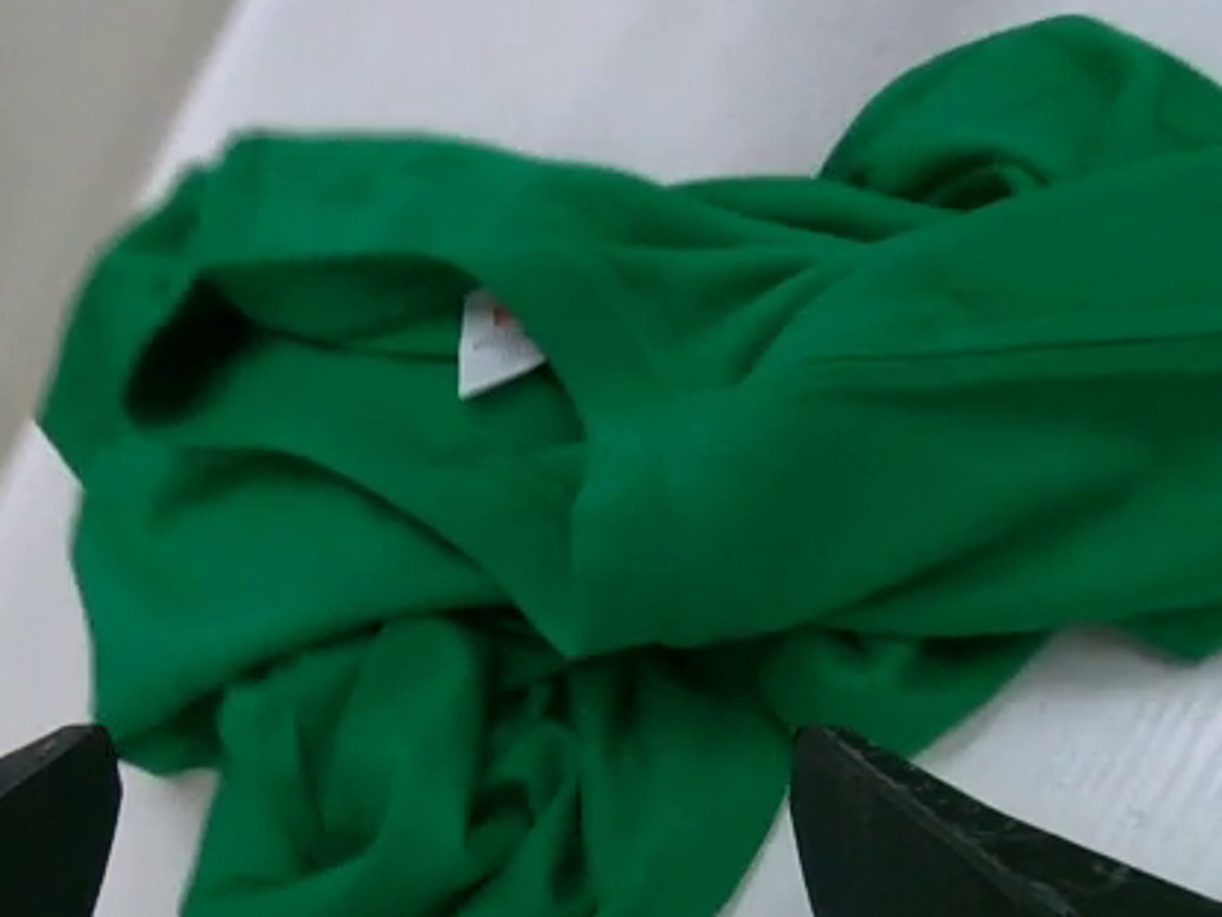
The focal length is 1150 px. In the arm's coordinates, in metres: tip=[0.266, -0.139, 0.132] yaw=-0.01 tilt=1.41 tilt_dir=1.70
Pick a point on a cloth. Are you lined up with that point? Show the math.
Cloth: pixel (1020, 374)
Where the gripper would land if lowered vertically: (860, 906)
Offset right in the picture ≈ 0.064 m
Offset up in the picture ≈ 0.068 m
Picture right, in the arm's axes = (cos(yaw), sin(yaw)) = (cos(-0.01), sin(-0.01)) = (1.000, -0.010)
Picture up, in the arm's axes = (-sin(yaw), cos(yaw)) = (0.010, 1.000)
Move = offset right × picture right + offset up × picture up = 0.064 × (1.000, -0.010) + 0.068 × (0.010, 1.000) = (0.065, 0.067) m
Target = tip + move = (0.266, -0.139) + (0.065, 0.067) = (0.331, -0.072) m
Distance to move = √(0.065² + 0.067²) = 0.093 m
Lined up (within 0.02 m)? 0.093 ≥ 0.02, so no
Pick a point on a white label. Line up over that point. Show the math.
White label: pixel (497, 351)
Where the gripper would land if lowered vertically: (860, 906)
Offset right in the picture ≈ -0.050 m
Offset up in the picture ≈ 0.138 m
Picture right, in the arm's axes = (cos(yaw), sin(yaw)) = (cos(-0.01), sin(-0.01)) = (1.000, -0.010)
Picture up, in the arm's axes = (-sin(yaw), cos(yaw)) = (0.010, 1.000)
Move = offset right × picture right + offset up × picture up = -0.050 × (1.000, -0.010) + 0.138 × (0.010, 1.000) = (-0.049, 0.139) m
Target = tip + move = (0.266, -0.139) + (-0.049, 0.139) = (0.217, 0.000) m
Distance to move = √((-0.049)² + 0.139²) = 0.147 m
Lined up already (within 0.02 m)? 0.147 ≥ 0.02, so no
